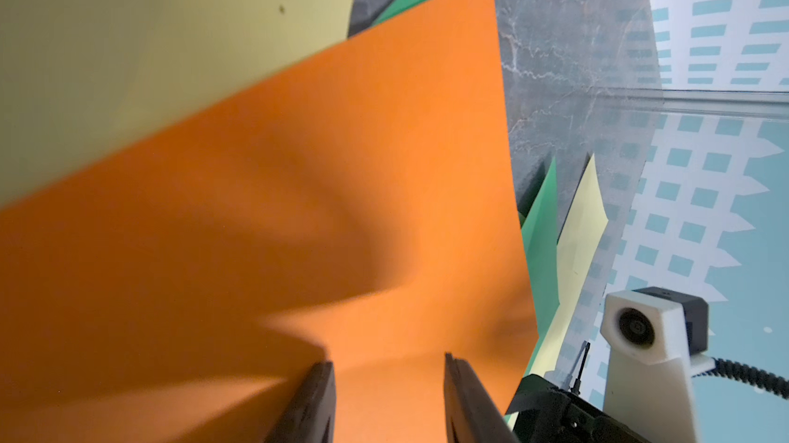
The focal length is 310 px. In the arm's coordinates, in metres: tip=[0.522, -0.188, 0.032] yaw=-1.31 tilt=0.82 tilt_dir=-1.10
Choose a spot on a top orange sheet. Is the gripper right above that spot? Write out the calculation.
Top orange sheet: pixel (319, 200)
Spot straight below the gripper: (360, 363)
Error right in the picture ≈ -0.012 m
Error up in the picture ≈ 0.054 m
Picture right, in the arm's axes = (cos(yaw), sin(yaw)) = (cos(-1.31), sin(-1.31)) = (0.258, -0.966)
Picture up, in the arm's axes = (-sin(yaw), cos(yaw)) = (0.966, 0.258)
Move = error right · picture right + error up · picture up = -0.012 · (0.258, -0.966) + 0.054 · (0.966, 0.258) = (0.049, 0.026) m
Target = tip + move = (0.522, -0.188) + (0.049, 0.026) = (0.571, -0.162) m
Distance to move = √(0.049² + 0.026²) = 0.055 m
Lined up (within 0.02 m)? 0.055 ≥ 0.02, so no
